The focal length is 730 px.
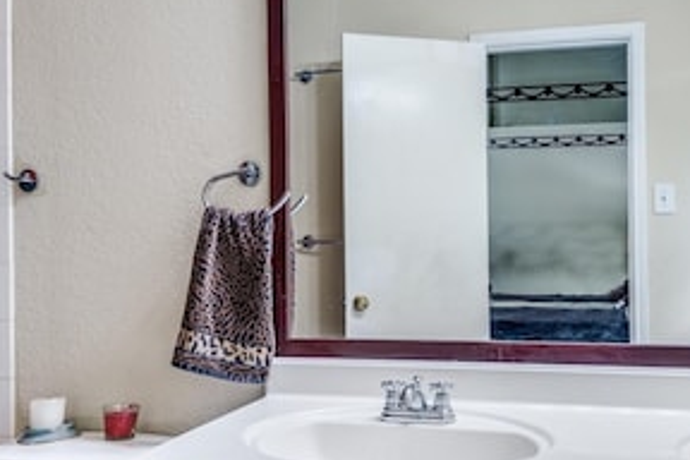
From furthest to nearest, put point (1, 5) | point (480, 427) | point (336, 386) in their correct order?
point (1, 5) > point (336, 386) > point (480, 427)

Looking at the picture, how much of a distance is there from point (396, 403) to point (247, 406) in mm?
353

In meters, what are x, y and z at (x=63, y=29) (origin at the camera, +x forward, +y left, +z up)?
(1.85, 0.67, 0.48)

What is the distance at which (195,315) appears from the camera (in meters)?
1.56

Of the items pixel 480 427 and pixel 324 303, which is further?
pixel 324 303

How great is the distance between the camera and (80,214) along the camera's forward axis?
1822 mm

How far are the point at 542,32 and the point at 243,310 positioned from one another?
2.84 feet

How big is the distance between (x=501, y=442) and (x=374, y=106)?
0.77 meters

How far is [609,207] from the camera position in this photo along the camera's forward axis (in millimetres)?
1432

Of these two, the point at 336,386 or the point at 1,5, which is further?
the point at 1,5

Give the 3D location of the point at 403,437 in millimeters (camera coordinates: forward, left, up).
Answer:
(1399, -119, -404)

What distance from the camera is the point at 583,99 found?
1456 millimetres

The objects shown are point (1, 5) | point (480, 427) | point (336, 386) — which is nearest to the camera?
point (480, 427)

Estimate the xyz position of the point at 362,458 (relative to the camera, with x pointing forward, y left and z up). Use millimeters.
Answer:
(1429, -40, -453)

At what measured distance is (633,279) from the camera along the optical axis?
4.64 ft

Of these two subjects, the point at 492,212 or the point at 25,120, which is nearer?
the point at 492,212

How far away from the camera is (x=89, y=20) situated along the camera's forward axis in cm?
183

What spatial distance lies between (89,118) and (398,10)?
30.9 inches

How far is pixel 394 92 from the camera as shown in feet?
5.28

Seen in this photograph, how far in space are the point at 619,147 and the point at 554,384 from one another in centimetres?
50

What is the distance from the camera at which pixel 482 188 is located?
1525mm

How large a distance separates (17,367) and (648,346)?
148cm

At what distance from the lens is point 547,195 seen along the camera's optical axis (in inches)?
58.2
